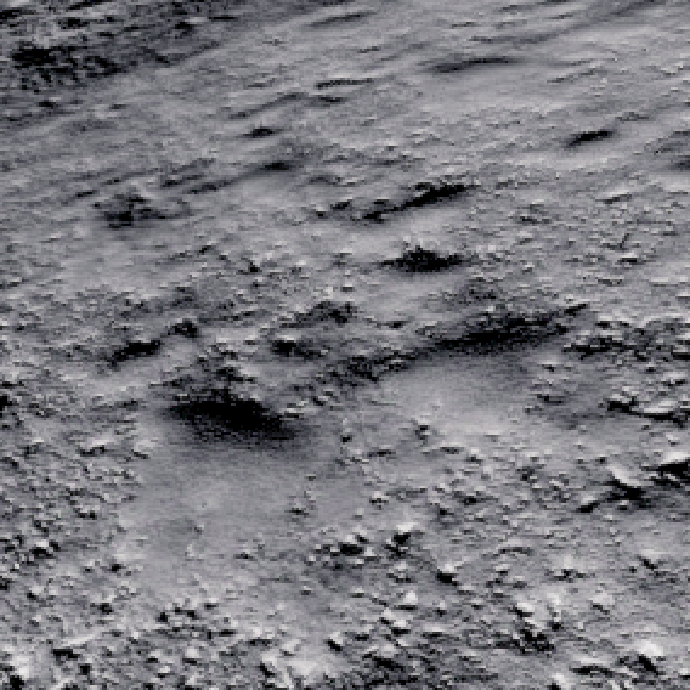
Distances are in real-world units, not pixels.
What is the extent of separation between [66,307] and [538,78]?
203 inches

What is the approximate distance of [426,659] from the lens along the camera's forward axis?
327cm

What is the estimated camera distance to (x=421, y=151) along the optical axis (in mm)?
7487

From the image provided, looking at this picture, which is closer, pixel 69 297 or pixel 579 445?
pixel 579 445

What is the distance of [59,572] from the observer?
427 cm

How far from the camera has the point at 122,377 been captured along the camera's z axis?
576 centimetres

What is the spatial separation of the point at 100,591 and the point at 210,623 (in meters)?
0.75

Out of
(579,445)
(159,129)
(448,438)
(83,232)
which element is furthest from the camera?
(159,129)

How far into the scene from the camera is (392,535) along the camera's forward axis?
3859mm

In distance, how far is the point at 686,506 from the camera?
3561 mm

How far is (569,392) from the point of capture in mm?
4352

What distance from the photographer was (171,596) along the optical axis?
12.8 feet

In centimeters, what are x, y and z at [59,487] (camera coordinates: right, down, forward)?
(-187, 93, 490)

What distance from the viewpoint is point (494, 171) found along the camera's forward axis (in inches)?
266

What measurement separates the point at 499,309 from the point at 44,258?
514 centimetres

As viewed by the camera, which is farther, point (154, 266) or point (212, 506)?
point (154, 266)

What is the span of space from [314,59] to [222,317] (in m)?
6.21

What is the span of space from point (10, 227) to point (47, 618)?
6391 millimetres

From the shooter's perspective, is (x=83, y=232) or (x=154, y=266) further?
(x=83, y=232)

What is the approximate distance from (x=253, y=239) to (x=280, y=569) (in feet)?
12.5

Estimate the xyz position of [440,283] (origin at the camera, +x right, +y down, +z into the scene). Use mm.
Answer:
(658, -422, 5591)

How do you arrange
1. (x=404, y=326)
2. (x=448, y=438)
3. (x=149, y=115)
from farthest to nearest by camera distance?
(x=149, y=115) > (x=404, y=326) > (x=448, y=438)

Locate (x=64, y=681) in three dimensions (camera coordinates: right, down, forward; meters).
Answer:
(-1.39, 1.66, 3.65)
